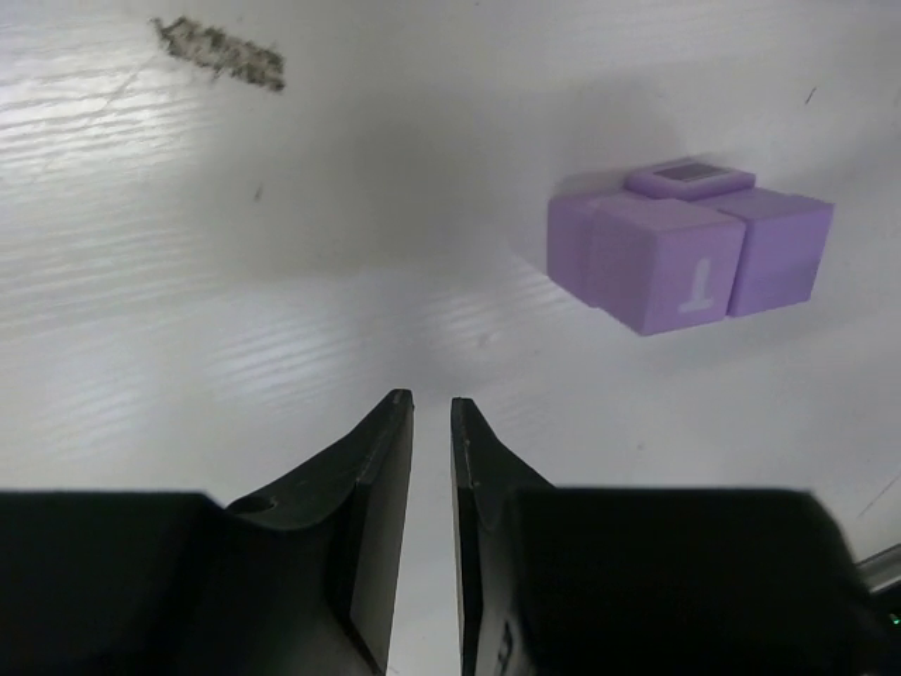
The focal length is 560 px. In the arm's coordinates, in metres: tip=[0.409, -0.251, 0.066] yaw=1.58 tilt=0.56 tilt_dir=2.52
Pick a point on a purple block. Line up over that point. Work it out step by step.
Purple block: at (786, 235)
Spot straight below the gripper: (383, 332)
Gap right in the picture ≈ 0.100 m
Gap up in the picture ≈ 0.042 m
Picture right, in the arm's axes = (cos(yaw), sin(yaw)) = (cos(1.58), sin(1.58)) = (-0.009, 1.000)
Picture up, in the arm's axes = (-sin(yaw), cos(yaw)) = (-1.000, -0.009)
Move = gap right × picture right + gap up × picture up = 0.100 × (-0.009, 1.000) + 0.042 × (-1.000, -0.009) = (-0.043, 0.100) m
Goal = tip + move = (0.409, -0.251) + (-0.043, 0.100) = (0.366, -0.151) m
Length of the move = √((-0.043)² + 0.100²) = 0.109 m
Lined up before moving (within 0.02 m)? 0.109 ≥ 0.02, so no
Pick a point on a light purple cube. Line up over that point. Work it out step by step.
Light purple cube: at (655, 261)
Spot straight below the gripper: (383, 332)
Gap right in the picture ≈ 0.058 m
Gap up in the picture ≈ 0.037 m
Picture right, in the arm's axes = (cos(yaw), sin(yaw)) = (cos(1.58), sin(1.58)) = (-0.009, 1.000)
Picture up, in the arm's axes = (-sin(yaw), cos(yaw)) = (-1.000, -0.009)
Move = gap right × picture right + gap up × picture up = 0.058 × (-0.009, 1.000) + 0.037 × (-1.000, -0.009) = (-0.038, 0.058) m
Goal = tip + move = (0.409, -0.251) + (-0.038, 0.058) = (0.371, -0.193) m
Length of the move = √((-0.038)² + 0.058²) = 0.069 m
Lined up before moving (within 0.02 m)? 0.069 ≥ 0.02, so no
